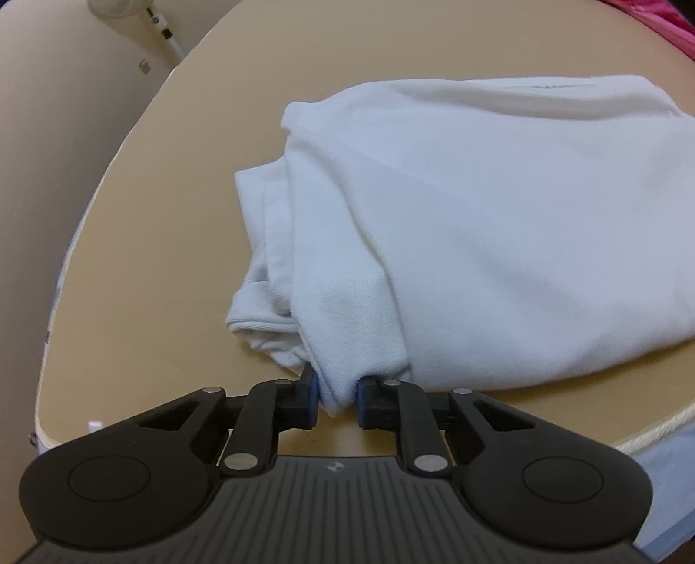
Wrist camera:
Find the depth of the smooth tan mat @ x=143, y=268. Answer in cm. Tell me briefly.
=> The camera is 29.6 centimetres from the smooth tan mat @ x=143, y=268.
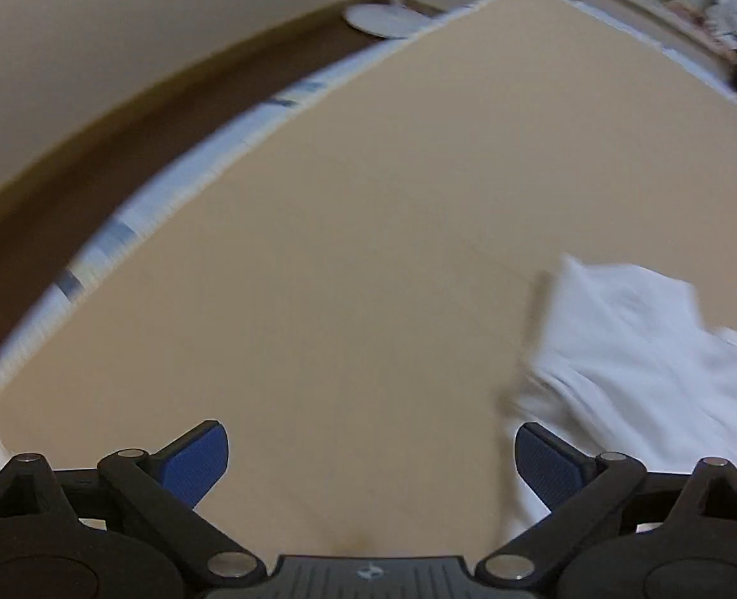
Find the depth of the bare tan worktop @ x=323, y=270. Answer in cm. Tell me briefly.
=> The camera is 33.5 centimetres from the bare tan worktop @ x=323, y=270.
